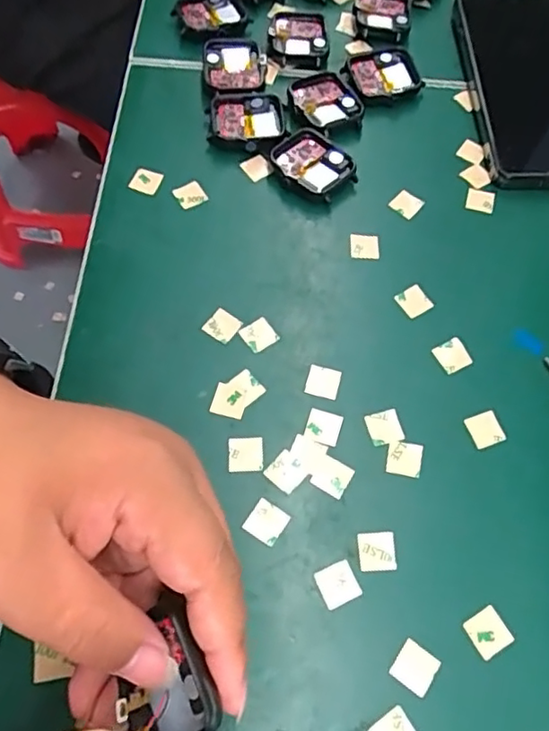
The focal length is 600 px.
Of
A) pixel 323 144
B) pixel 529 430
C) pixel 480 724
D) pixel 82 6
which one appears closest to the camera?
pixel 480 724

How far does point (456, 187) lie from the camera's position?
1.148ft

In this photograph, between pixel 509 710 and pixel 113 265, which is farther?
pixel 113 265

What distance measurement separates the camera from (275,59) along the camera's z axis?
0.380m

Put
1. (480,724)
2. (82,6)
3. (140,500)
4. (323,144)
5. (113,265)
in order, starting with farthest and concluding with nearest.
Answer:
(82,6) → (323,144) → (113,265) → (480,724) → (140,500)

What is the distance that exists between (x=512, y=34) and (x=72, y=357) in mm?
369

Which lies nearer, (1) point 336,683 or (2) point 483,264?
(1) point 336,683

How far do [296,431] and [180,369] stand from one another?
65 mm

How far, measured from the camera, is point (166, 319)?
0.305m

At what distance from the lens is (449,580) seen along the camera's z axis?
253mm

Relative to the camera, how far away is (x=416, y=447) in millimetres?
277

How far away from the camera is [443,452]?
278mm

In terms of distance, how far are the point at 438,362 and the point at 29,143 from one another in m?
1.307

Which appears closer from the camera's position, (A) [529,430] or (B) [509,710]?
(B) [509,710]

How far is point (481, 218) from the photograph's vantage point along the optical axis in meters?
0.340

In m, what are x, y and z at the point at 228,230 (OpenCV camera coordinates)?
(-0.025, -0.075, 0.331)

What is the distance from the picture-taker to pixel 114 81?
2.216 ft

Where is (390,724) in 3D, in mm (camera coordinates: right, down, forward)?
(44, 137, 230)

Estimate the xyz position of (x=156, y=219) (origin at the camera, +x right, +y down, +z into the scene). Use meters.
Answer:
(-0.066, -0.082, 0.334)

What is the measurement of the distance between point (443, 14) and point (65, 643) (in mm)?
443

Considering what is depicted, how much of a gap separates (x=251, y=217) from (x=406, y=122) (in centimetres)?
12.6

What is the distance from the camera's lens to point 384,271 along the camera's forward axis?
1.053 ft

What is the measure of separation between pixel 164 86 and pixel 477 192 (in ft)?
0.674
